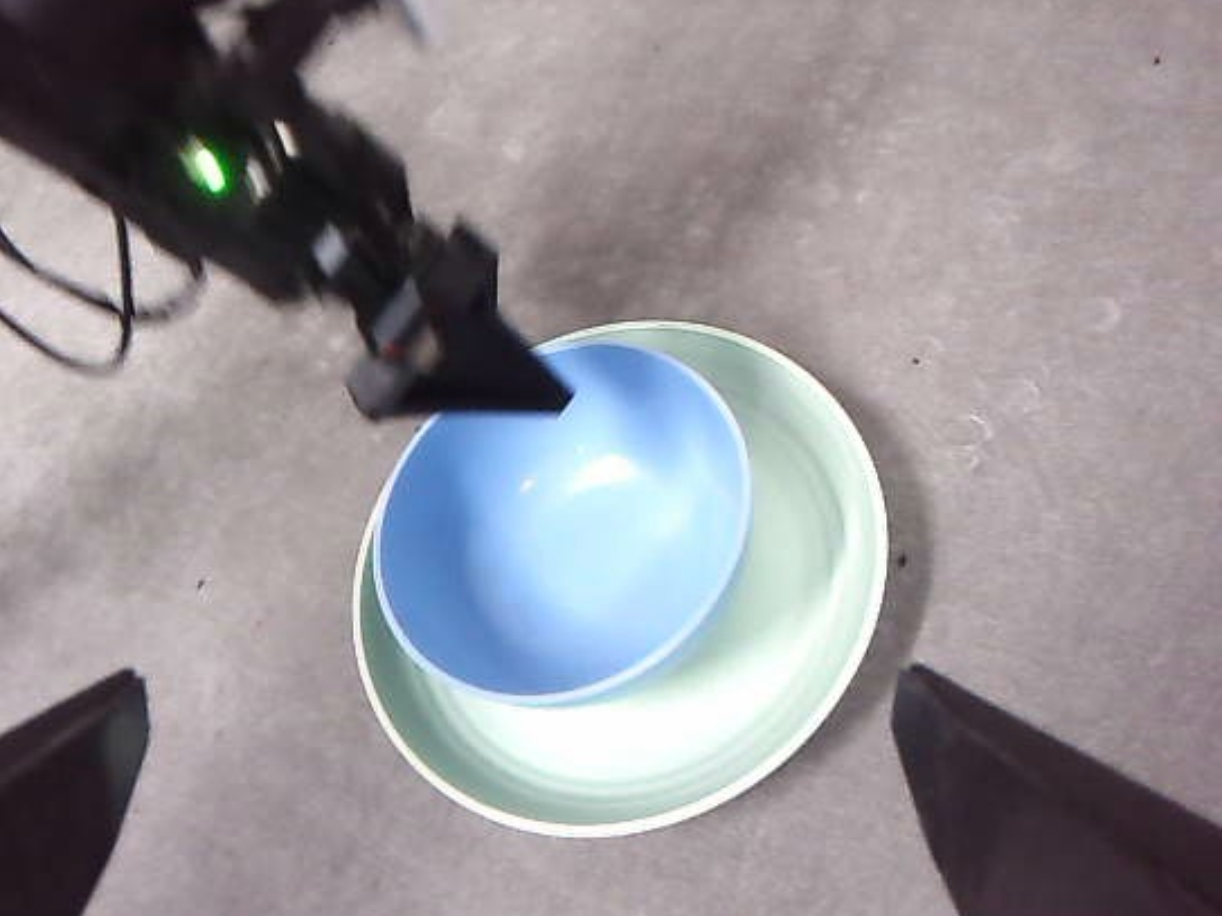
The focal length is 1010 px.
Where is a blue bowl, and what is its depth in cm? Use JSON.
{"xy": [559, 548], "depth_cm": 39.8}
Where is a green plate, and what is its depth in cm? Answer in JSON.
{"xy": [653, 752], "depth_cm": 34.5}
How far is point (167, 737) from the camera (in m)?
0.429
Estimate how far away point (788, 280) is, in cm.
42.6
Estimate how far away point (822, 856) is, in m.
0.314
